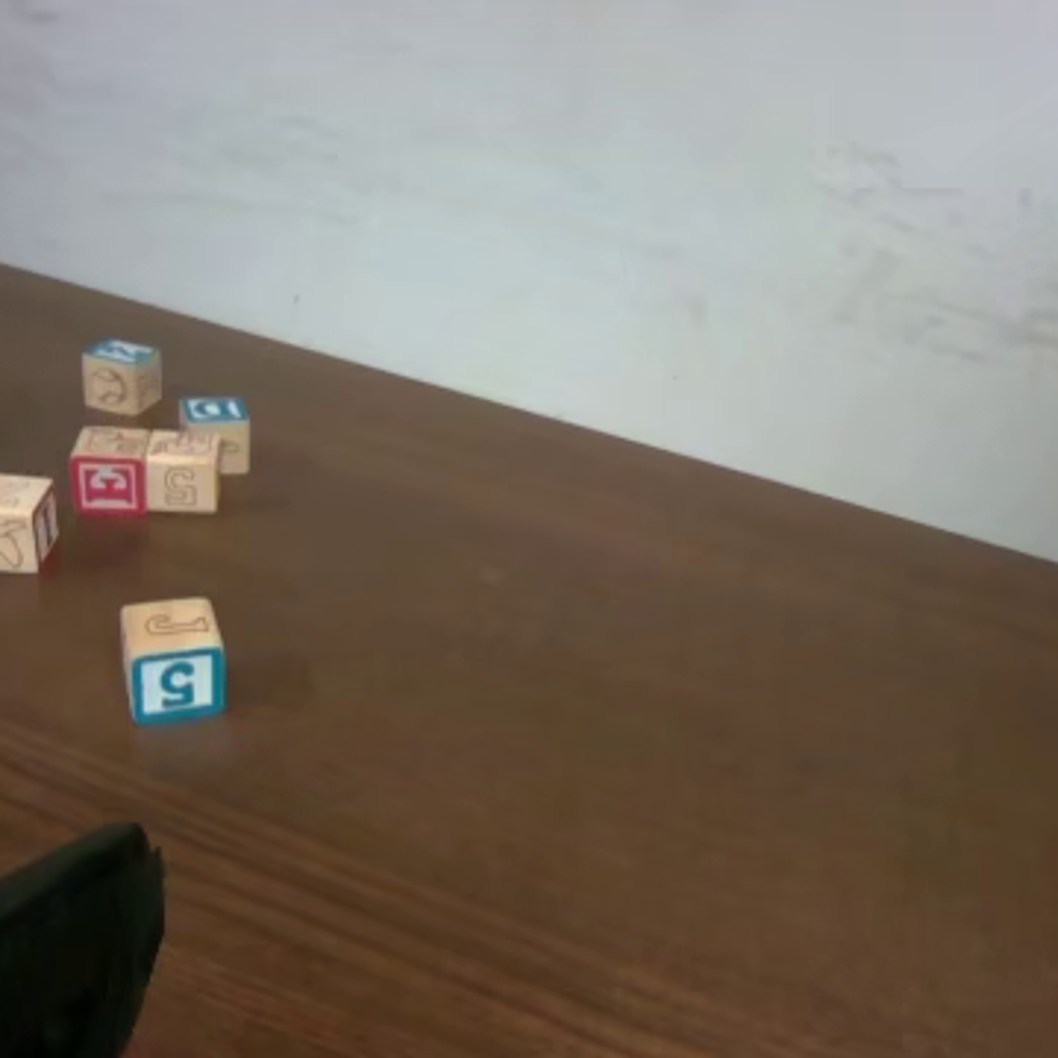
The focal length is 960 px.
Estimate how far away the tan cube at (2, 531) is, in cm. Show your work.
Physical span ≈ 3.8 cm
Edges: (2, 477), (2, 571)
Span in the image = 571 - 477 = 94 px
Distance from the camera = focal length × physical span / span in the image = 960 × 3.8 / 94 = 38.8 cm
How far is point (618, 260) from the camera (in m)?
0.594
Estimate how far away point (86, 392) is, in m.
0.524
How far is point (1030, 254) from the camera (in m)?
0.538
